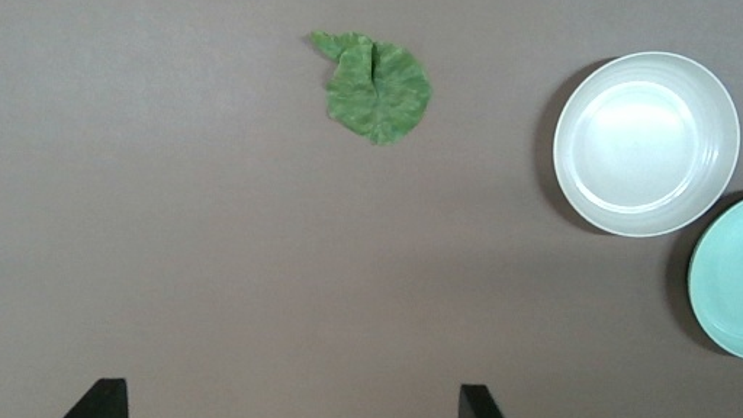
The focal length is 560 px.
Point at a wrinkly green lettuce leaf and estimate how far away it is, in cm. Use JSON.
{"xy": [378, 90], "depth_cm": 61.2}
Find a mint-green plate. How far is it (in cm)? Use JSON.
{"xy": [739, 266], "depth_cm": 63.0}
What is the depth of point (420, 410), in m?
0.667
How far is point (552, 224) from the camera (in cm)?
63.3
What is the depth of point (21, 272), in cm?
65.2
